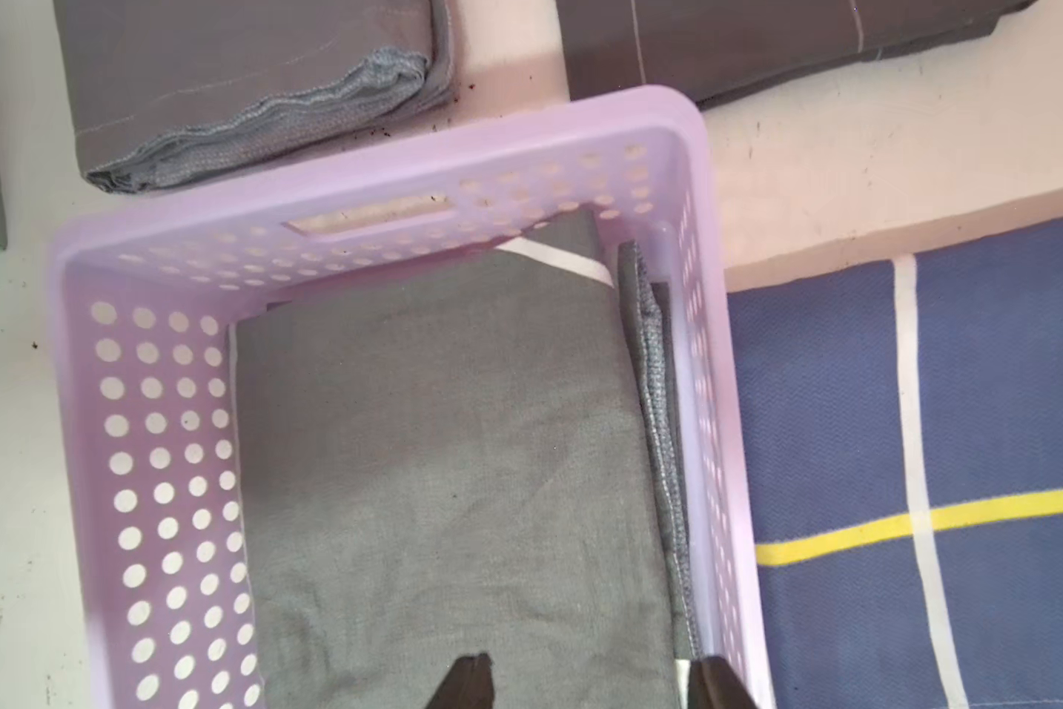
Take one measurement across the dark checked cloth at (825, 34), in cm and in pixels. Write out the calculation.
Actual size ≈ 18.4 cm
Opposite edges: (561, 34), (989, 34)
Size in the image = 989 - 561 = 428 px
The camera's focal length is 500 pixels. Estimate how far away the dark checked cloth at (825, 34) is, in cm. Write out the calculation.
Depth = focal length * actual size / size in the image = 500 * 18.4 / 428 = 21.5 cm
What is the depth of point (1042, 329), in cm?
19.8
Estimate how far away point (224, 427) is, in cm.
24.6
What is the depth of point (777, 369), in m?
0.216
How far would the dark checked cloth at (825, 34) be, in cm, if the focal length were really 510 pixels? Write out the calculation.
Depth = focal length * actual size / size in the image = 510 * 18.4 / 428 = 21.9 cm
